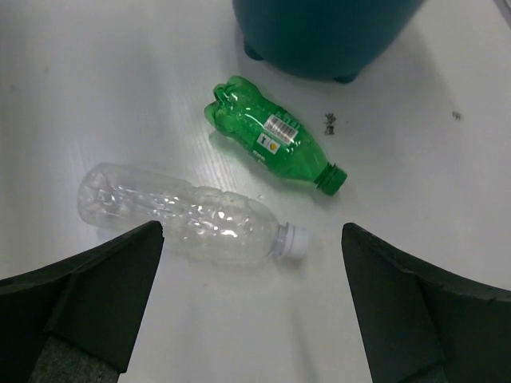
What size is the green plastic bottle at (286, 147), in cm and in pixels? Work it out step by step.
Physical size ≈ 16.1 cm
Endpoints: (214, 90), (338, 189)
Size in the image = √((338 − 214)² + (189 − 90)²) = 159 px
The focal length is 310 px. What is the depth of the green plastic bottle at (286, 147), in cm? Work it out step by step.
Depth = focal length × physical size ÷ size in the image = 310 × 16.1 ÷ 159 = 31.4 cm
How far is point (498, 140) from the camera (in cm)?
38.9
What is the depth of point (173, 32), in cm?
39.0
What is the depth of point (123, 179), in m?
0.284
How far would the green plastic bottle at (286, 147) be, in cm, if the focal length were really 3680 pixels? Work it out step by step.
Depth = focal length × physical size ÷ size in the image = 3680 × 16.1 ÷ 159 = 372.6 cm
